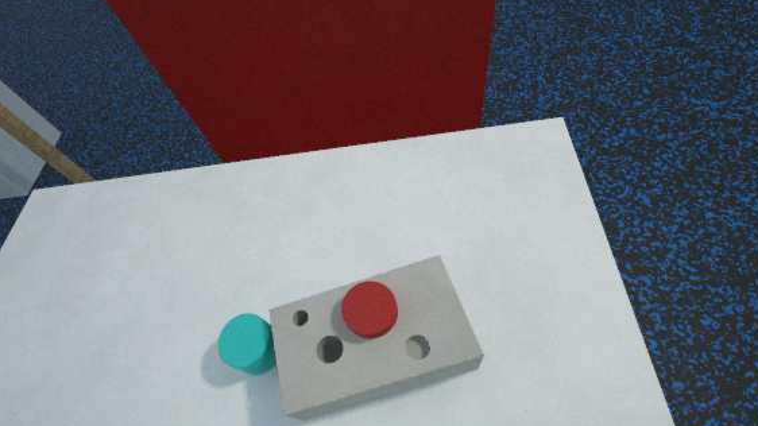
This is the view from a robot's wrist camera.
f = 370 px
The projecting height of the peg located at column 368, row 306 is 0.9 cm.
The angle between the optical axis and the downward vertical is 35°.
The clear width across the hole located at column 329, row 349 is 1.6 cm.
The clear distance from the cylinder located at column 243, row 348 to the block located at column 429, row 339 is 0.6 cm.
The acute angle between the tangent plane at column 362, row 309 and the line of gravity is 90°.
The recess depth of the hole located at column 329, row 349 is 1.8 cm.
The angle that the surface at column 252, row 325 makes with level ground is 0°.
